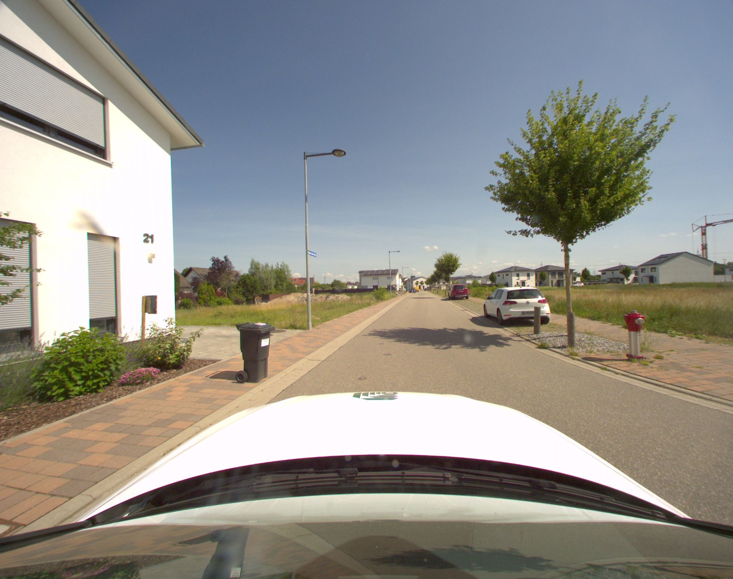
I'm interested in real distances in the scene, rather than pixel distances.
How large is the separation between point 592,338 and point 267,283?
61.6 metres

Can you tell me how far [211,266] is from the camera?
47.4 metres

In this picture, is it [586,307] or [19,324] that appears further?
[586,307]

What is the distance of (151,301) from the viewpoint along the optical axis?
5.68 m

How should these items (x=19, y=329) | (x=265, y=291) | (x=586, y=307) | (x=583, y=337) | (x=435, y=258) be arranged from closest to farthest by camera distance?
1. (x=19, y=329)
2. (x=583, y=337)
3. (x=586, y=307)
4. (x=435, y=258)
5. (x=265, y=291)

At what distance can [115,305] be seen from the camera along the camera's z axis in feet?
20.3

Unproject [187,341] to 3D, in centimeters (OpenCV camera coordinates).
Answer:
(-354, 101, 529)

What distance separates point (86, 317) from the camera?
5.57 metres

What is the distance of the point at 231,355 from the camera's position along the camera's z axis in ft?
20.8

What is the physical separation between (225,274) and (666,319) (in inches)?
2058

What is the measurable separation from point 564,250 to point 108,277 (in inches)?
446

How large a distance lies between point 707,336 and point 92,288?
1415cm

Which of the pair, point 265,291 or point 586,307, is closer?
point 586,307

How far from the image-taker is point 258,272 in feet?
208

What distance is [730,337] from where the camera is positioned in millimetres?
6861

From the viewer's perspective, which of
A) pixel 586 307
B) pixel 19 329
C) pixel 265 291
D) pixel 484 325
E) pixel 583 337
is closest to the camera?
pixel 19 329

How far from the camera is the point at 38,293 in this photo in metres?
4.91

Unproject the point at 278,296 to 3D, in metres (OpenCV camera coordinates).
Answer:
(-21.52, 1.98, 63.51)

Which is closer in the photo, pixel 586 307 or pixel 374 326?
pixel 374 326

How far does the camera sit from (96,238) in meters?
5.88

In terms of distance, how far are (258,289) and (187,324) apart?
44824 millimetres

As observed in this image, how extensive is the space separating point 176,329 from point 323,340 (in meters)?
3.74

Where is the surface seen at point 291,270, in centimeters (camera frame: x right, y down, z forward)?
(-2217, -479, 7560)
